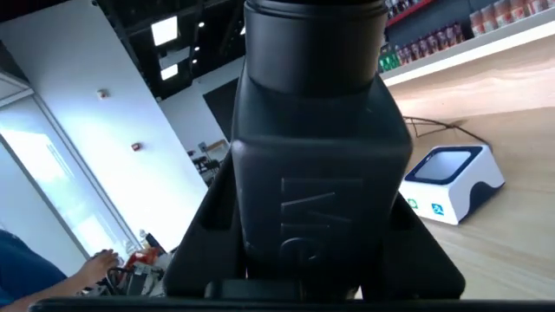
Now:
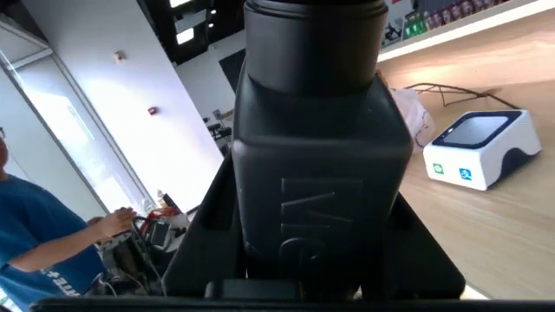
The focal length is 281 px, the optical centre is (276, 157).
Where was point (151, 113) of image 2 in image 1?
[134, 149]
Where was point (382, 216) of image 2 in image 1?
on the gripper
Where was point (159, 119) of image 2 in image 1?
[142, 154]
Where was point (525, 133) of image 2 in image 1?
[488, 167]
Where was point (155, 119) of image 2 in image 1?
[139, 155]
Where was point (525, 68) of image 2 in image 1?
[485, 101]
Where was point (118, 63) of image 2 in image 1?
[101, 100]
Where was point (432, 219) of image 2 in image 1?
hidden
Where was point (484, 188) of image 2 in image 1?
[456, 222]
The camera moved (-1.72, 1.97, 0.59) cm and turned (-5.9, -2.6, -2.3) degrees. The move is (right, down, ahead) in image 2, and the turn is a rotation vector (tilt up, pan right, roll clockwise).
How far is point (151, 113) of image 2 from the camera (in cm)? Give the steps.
In image 1: (134, 149)
Lens distortion: small
Without the rotation = (134, 149) rotated by (5.9, 2.6, 2.3) degrees = (149, 115)
Shift in x = 149 - 151 = -2 px, too small to triangulate
Depth ≈ 306.4 cm
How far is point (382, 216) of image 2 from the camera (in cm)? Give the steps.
In image 1: it moves with the camera, so can't triangulate
Depth ≈ 6.3 cm
